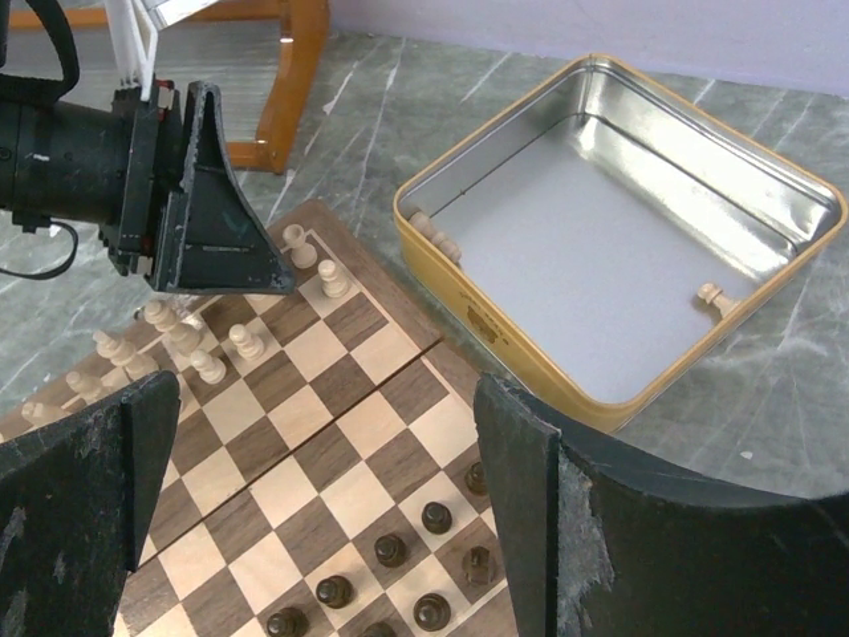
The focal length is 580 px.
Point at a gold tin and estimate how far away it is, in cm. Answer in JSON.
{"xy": [608, 205], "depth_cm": 38.7}
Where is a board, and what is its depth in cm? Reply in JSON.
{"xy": [292, 534], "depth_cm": 30.9}
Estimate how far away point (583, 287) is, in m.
0.363
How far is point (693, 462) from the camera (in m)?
0.310
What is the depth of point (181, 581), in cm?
30.9
